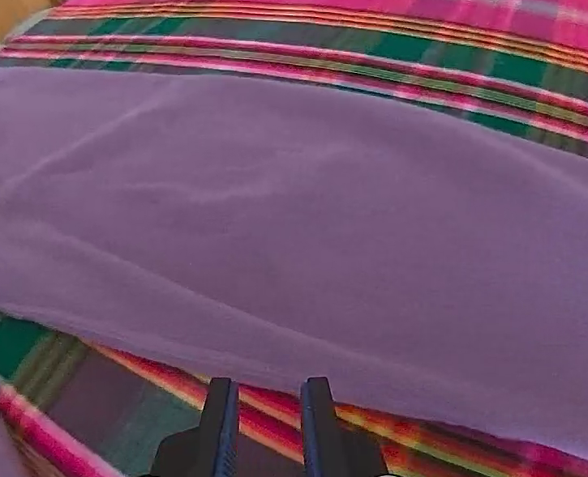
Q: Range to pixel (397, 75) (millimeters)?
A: Roughly 288 mm from the viewpoint.
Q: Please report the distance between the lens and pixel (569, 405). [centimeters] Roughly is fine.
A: 14 cm, roughly.
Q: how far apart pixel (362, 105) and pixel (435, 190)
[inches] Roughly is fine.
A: About 3 in apart.
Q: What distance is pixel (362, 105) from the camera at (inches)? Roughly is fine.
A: The camera is 10 in from pixel (362, 105).
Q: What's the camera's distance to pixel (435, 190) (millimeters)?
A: Its depth is about 213 mm.
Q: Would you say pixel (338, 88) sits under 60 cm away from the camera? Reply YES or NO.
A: YES
